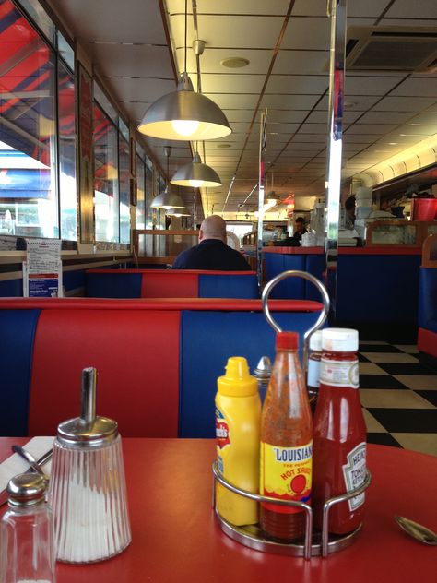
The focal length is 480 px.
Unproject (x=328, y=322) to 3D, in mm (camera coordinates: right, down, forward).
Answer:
(346, 97, 1506)

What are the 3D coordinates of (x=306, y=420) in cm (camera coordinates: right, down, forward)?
(11, 16, 58)

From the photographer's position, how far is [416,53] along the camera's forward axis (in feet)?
15.2

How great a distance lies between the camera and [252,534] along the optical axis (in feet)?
1.98

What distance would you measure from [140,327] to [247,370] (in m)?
0.81

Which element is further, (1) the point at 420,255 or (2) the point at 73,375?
(1) the point at 420,255

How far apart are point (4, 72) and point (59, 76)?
1047mm

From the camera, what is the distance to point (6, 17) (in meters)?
3.11

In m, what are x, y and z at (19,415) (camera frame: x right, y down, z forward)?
(-0.57, 0.35, 1.37)

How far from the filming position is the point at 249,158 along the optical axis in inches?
395

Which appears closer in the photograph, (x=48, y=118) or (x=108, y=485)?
(x=108, y=485)

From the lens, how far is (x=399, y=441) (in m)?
2.68

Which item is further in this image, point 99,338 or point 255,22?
point 255,22

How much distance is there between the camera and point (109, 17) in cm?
355

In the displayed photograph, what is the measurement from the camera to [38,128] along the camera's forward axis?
3.65 m

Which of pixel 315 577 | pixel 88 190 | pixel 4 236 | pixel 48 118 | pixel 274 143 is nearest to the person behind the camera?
pixel 315 577

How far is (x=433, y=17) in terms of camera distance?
4082mm

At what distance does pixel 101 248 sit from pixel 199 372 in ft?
14.0

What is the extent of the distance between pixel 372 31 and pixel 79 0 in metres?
2.47

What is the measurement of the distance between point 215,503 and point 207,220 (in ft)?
12.0

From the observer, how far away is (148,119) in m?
2.76

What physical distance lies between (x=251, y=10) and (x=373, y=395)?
3253 mm

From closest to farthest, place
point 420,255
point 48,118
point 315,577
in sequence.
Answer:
point 315,577, point 48,118, point 420,255
